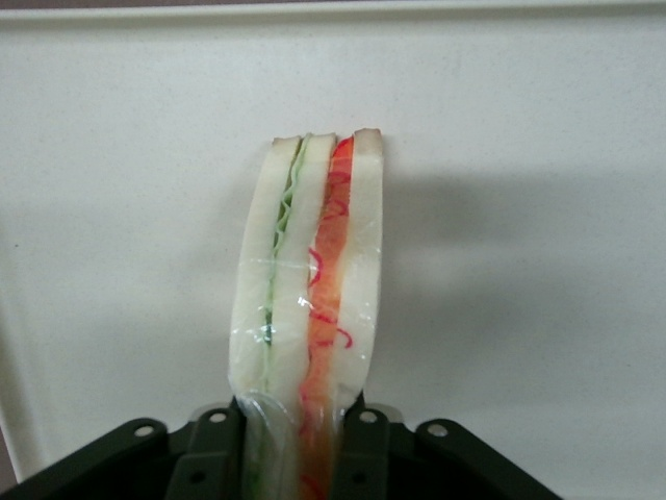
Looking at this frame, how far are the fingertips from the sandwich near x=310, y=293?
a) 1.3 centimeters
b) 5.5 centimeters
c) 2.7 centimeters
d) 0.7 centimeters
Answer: b
